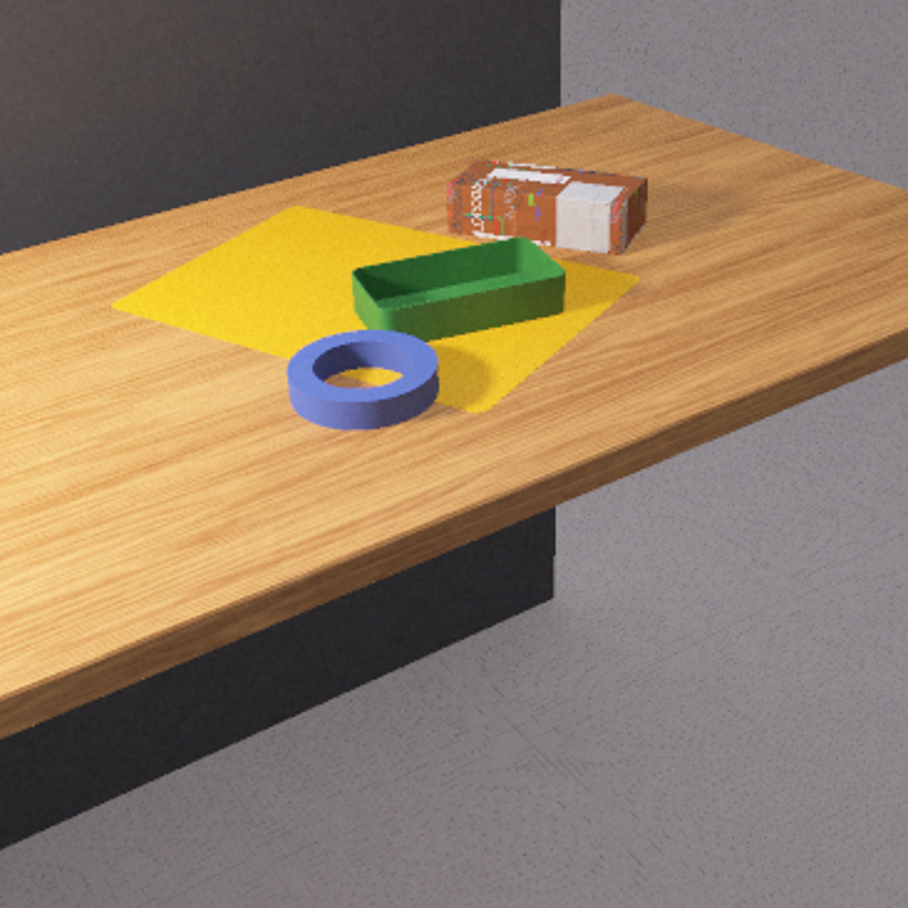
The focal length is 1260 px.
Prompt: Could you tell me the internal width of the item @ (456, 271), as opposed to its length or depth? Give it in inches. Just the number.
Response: 3

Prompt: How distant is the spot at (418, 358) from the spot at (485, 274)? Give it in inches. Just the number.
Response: 8

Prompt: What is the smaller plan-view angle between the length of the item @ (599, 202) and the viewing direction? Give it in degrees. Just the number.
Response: 64

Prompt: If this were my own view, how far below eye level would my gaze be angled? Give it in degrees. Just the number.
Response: 32

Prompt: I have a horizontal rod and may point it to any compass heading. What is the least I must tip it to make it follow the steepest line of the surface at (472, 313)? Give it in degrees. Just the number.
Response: 90

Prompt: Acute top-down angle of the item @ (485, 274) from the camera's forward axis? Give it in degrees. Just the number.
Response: 70

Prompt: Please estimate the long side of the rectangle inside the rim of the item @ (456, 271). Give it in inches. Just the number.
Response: 6

